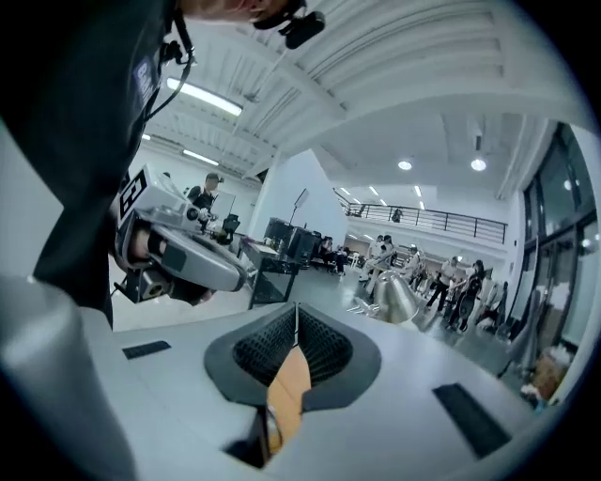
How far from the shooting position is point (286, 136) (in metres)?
2.22

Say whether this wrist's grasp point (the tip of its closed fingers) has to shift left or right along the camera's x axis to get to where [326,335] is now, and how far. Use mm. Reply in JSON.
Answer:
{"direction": "right", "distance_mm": 23}

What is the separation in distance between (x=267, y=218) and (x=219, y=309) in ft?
6.20

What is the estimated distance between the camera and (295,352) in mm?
457

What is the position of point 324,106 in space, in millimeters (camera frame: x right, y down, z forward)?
(286, -1466, 1249)

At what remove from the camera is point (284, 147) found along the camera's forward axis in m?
2.60

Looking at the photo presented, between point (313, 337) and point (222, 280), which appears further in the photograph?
point (222, 280)

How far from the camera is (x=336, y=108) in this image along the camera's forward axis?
4.206 ft

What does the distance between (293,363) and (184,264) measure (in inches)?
20.92

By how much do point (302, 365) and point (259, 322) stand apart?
0.53m

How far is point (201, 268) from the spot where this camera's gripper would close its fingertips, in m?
0.08

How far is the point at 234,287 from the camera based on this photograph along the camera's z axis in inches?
4.40

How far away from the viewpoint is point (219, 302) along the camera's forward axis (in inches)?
66.43

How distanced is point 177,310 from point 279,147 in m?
3.23

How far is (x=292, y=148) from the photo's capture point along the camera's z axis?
7.882ft

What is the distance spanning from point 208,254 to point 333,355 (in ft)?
0.39

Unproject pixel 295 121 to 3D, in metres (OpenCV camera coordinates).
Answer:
(-0.055, -1.739, 1.793)

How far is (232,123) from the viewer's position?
2102 millimetres

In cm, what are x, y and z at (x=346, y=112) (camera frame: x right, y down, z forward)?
(58.0, -154.0, 136.8)

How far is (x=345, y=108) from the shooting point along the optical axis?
1.34 meters

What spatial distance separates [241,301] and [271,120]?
282.7 centimetres

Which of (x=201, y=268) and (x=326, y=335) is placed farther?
(x=201, y=268)

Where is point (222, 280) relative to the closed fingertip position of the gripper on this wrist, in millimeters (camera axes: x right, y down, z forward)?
(-56, -17, 0)
